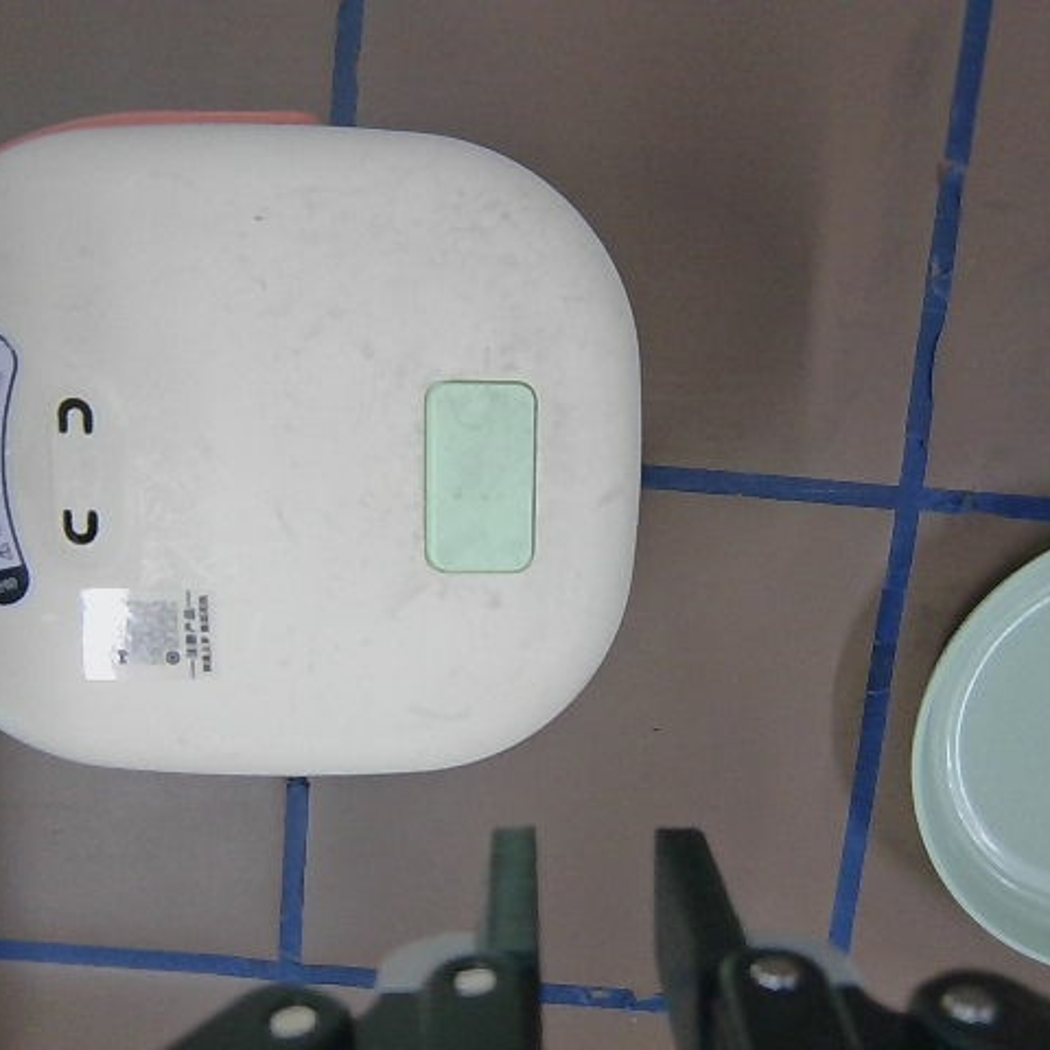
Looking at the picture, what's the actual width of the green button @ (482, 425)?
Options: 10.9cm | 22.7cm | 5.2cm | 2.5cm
2.5cm

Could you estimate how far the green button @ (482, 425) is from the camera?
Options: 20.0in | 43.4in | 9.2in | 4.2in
9.2in

